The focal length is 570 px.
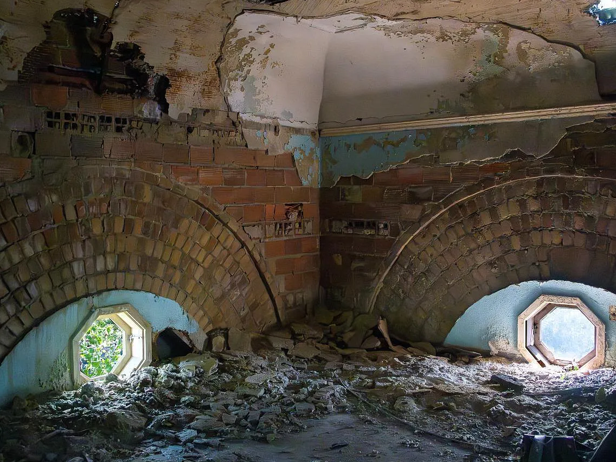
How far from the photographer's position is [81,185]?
370cm

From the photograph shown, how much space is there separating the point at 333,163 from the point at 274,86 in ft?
3.25

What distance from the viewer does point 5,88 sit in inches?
131

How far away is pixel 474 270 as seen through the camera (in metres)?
4.76

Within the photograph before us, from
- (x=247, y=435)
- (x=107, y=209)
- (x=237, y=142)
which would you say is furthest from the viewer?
(x=237, y=142)

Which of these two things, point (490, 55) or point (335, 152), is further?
point (335, 152)

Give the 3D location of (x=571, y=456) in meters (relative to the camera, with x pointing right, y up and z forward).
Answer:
(1.16, -0.99, 2.51)

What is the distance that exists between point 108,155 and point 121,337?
1.29 metres

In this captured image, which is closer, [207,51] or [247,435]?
[247,435]

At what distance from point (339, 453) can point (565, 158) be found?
8.88ft

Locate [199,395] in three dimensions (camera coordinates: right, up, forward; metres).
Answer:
(-0.71, -1.08, 3.76)

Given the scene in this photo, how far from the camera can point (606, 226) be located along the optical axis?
13.6 ft

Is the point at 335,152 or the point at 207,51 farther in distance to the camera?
the point at 335,152

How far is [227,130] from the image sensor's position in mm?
4623

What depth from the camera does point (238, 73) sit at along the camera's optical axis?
4.47 meters

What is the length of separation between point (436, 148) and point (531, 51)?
1058 mm

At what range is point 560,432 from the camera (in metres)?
3.19

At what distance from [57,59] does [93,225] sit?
105cm

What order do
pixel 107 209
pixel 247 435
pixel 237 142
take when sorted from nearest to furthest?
pixel 247 435 → pixel 107 209 → pixel 237 142

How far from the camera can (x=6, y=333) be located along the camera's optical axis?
3.37 meters

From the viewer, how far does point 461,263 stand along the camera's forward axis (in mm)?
4801

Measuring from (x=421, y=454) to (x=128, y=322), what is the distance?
2253 mm

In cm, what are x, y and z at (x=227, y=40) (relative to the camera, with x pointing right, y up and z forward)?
(-58, 136, 413)
